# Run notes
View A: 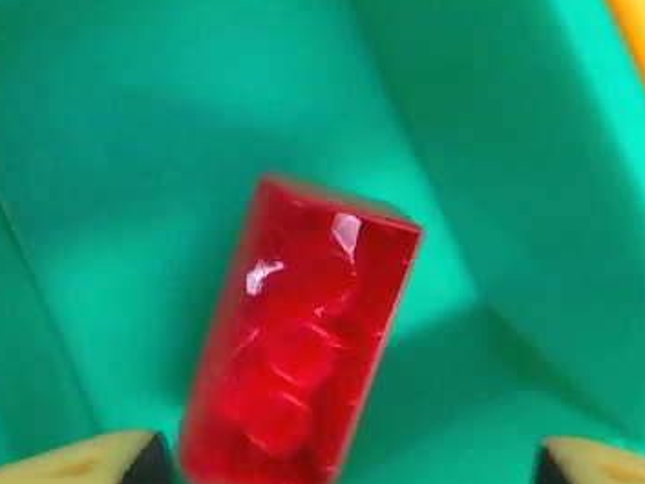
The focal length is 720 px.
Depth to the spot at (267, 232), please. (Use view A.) Roughly 14.0 cm
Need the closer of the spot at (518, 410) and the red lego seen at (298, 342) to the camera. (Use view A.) The red lego seen at (298, 342)
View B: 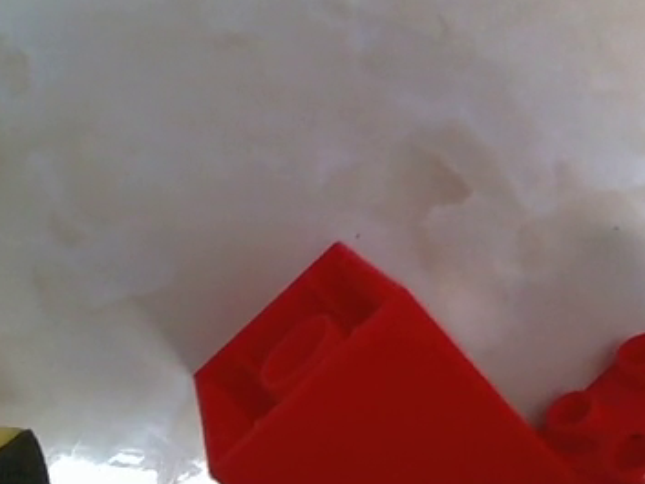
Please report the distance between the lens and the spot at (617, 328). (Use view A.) Roughly 13.8 cm
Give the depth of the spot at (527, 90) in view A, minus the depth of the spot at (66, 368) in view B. 2.1 cm
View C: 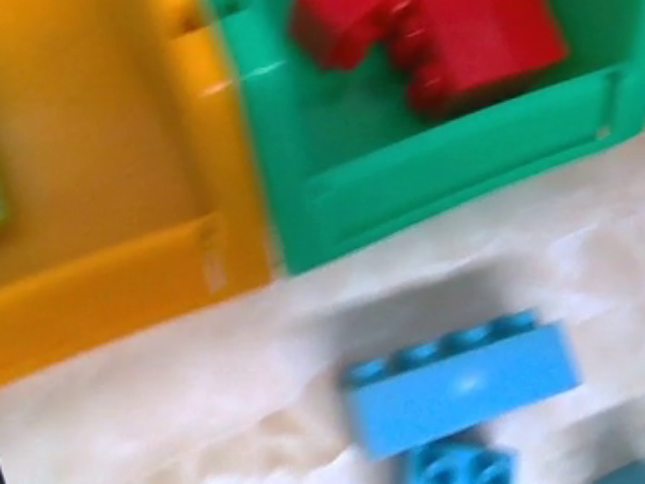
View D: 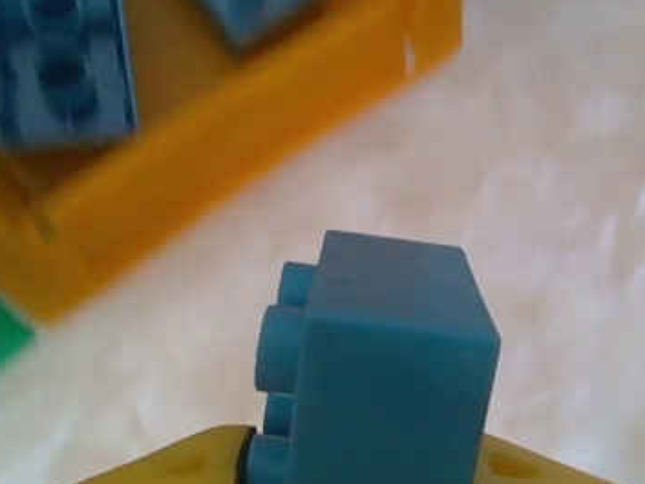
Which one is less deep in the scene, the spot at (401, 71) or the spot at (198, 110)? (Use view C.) The spot at (198, 110)
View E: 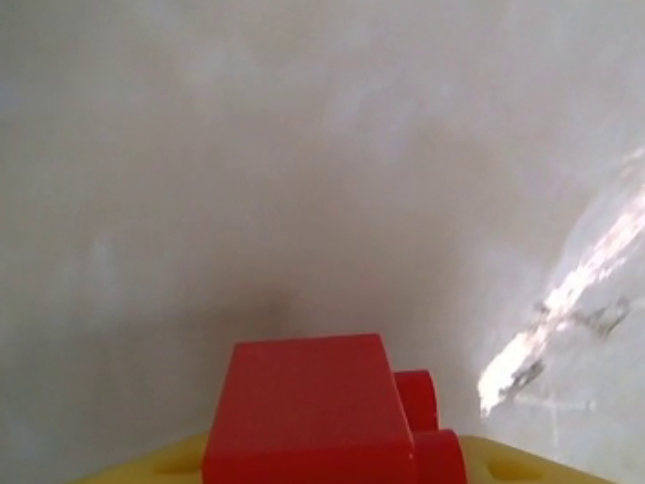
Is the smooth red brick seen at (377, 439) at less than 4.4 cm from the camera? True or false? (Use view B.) False
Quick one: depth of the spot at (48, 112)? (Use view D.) Roughly 16.2 cm
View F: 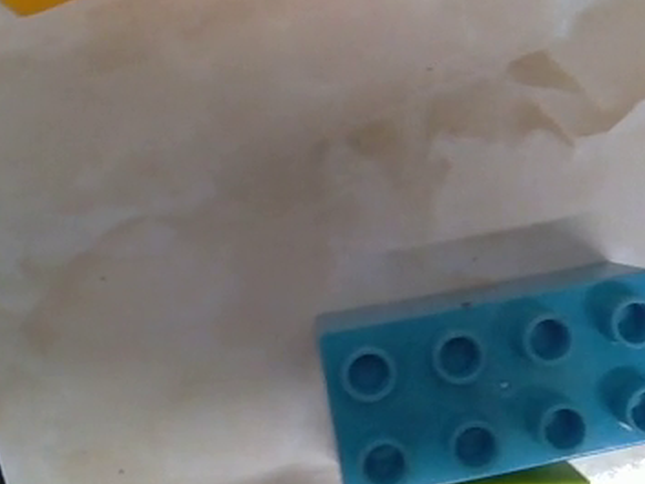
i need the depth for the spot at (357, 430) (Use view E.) Roughly 7.2 cm
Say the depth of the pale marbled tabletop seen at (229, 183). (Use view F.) Roughly 14.5 cm
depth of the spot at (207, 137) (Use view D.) Roughly 15.3 cm
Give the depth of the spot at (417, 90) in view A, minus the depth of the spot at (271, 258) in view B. 5.7 cm
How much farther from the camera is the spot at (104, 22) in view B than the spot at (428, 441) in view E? 2.5 cm
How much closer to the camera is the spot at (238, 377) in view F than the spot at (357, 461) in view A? 3.4 cm
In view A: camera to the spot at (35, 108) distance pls Roughly 16.6 cm
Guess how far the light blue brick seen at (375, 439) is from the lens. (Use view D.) Roughly 7.4 cm
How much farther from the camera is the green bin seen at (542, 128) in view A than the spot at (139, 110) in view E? 2.4 cm
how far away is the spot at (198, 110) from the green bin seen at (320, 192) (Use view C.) Roughly 4.2 cm
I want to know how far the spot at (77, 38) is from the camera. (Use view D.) Roughly 16.5 cm
